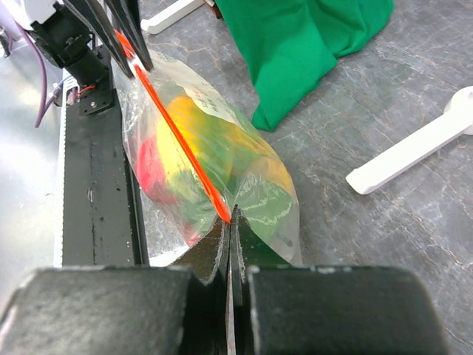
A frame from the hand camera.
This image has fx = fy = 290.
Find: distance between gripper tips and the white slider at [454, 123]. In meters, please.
0.345 m.

